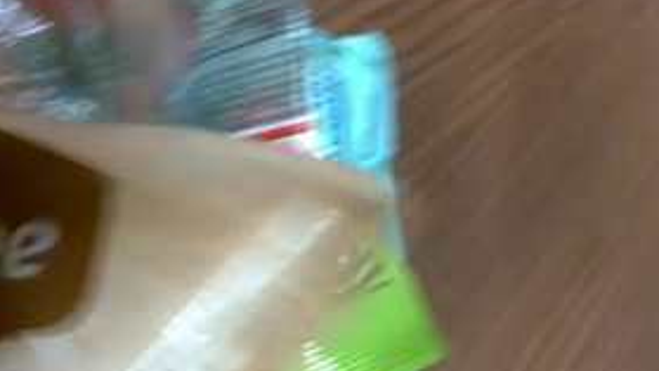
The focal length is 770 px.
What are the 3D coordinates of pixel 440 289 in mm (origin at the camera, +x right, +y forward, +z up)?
(44, 304, -41)

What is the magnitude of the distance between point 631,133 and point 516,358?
16.2 centimetres

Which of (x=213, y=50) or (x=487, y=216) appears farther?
(x=487, y=216)

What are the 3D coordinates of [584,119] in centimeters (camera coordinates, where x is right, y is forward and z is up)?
(12.8, 39.3, 3.3)

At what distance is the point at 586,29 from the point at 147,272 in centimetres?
33.9

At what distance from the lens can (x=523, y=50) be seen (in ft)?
1.202

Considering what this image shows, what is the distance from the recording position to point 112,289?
0.417ft

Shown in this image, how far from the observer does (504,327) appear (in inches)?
12.79

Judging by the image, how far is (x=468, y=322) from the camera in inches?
12.23

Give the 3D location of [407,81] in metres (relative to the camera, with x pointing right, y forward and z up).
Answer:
(0.031, 0.311, 0.041)

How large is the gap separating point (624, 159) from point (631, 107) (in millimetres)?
32

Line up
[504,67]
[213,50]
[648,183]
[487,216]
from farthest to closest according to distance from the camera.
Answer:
[648,183]
[504,67]
[487,216]
[213,50]

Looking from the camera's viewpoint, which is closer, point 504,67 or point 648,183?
point 504,67

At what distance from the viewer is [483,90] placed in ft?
1.123

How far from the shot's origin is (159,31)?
17.6cm

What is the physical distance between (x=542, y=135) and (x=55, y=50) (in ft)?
0.823

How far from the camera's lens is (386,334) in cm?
20.4

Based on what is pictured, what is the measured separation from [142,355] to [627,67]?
0.373 meters

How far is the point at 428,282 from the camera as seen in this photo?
30.0 centimetres

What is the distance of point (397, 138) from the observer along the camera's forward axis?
0.301m

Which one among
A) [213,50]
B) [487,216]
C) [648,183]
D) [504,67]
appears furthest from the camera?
[648,183]

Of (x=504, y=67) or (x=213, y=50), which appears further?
(x=504, y=67)

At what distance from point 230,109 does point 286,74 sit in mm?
16
